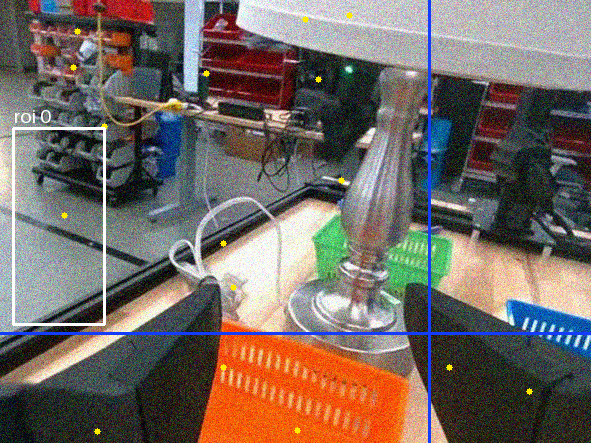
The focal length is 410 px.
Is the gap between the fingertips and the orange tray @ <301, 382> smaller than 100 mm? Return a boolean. False
